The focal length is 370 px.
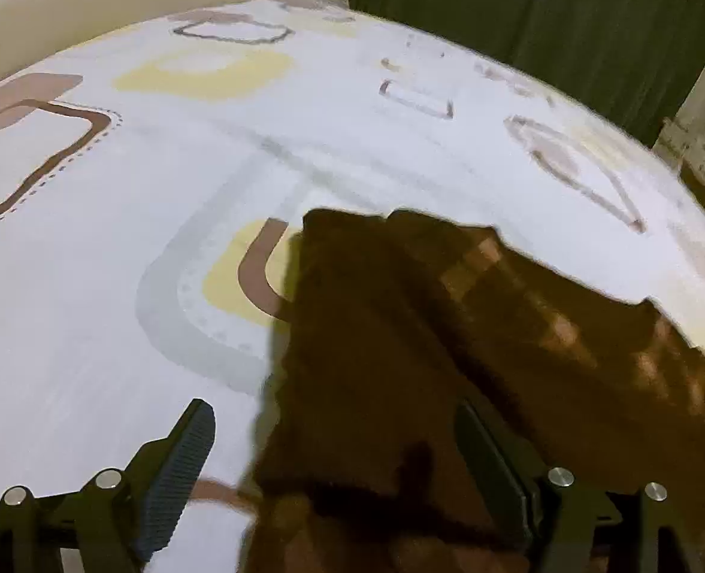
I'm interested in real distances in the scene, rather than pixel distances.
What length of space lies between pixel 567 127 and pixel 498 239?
2.161ft

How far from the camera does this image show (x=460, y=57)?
924 mm

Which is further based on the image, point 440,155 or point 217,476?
point 440,155

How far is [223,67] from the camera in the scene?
1.332ft

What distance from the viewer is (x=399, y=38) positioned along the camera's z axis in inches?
34.29

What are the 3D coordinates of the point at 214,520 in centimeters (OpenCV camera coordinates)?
(-5.0, 8.6, 10.7)

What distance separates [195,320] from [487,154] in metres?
0.36

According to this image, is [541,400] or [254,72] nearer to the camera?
[541,400]

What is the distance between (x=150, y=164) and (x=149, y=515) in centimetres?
25.3

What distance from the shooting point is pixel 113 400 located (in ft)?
0.41

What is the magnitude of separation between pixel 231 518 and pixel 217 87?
0.41m

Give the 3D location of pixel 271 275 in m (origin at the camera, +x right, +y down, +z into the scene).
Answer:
(-0.043, -0.006, 0.192)

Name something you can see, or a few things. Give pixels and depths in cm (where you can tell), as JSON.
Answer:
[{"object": "cream padded headboard", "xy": [62, 20]}, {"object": "dark brown plaid garment", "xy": [427, 360], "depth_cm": 16.4}, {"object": "patterned bed sheet", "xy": [92, 277], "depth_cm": 16.2}]

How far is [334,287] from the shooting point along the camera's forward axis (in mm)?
177

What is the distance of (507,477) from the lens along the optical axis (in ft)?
0.24

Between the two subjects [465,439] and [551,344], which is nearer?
[465,439]

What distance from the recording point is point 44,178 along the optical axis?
0.662 ft

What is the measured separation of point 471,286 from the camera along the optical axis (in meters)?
0.21
